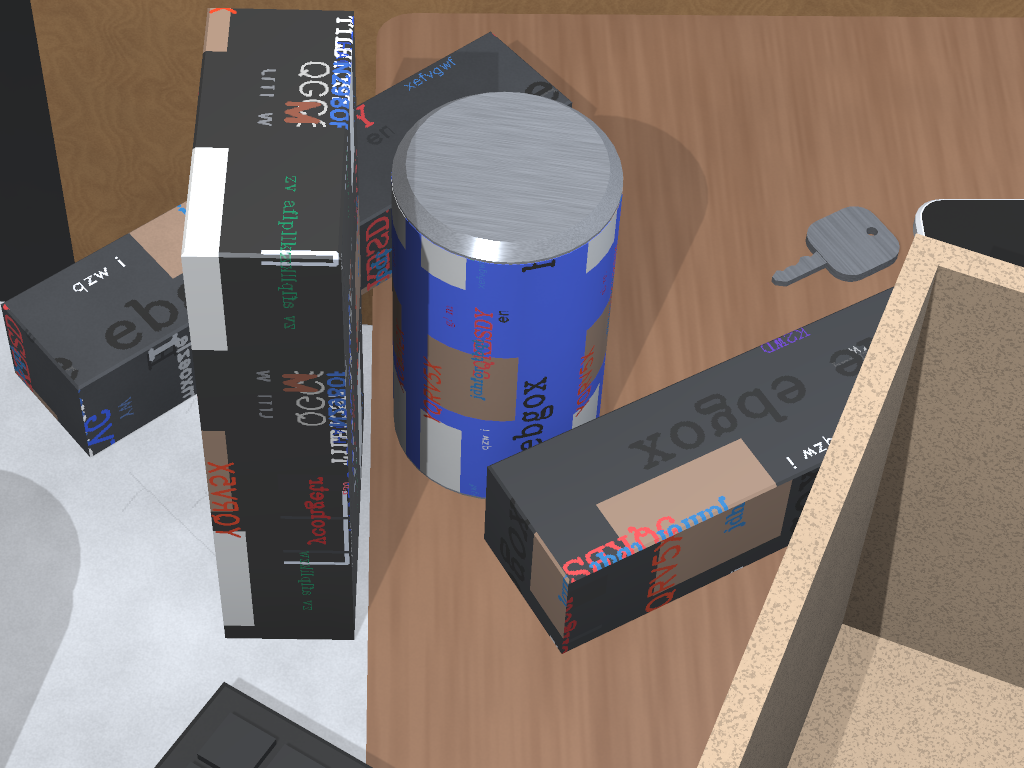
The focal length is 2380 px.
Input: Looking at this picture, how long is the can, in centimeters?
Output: 11.3 cm
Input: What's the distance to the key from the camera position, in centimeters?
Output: 81.7 cm
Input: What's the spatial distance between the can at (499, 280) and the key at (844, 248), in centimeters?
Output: 19.4 cm
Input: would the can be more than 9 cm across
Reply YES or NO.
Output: NO
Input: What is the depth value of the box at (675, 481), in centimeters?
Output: 71.0 cm
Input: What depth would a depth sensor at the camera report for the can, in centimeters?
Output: 66.4 cm
